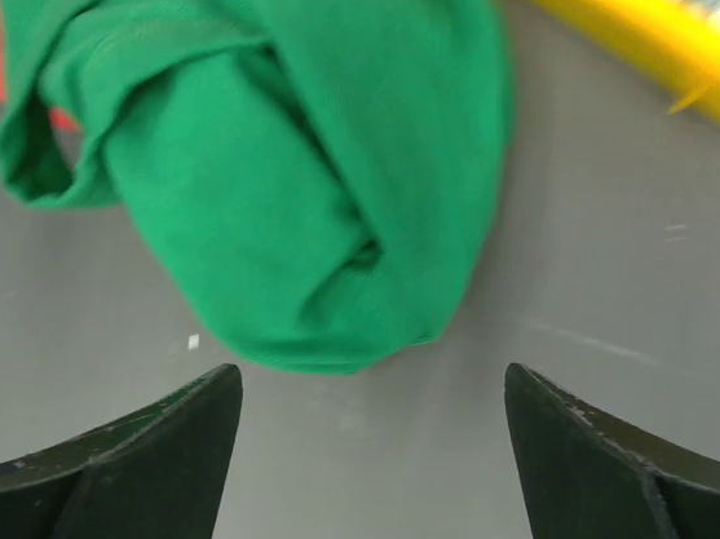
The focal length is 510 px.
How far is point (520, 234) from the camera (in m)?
0.239
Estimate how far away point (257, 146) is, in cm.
18.8
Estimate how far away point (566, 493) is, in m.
0.101
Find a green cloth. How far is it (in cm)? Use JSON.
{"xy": [297, 145], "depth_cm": 18.7}
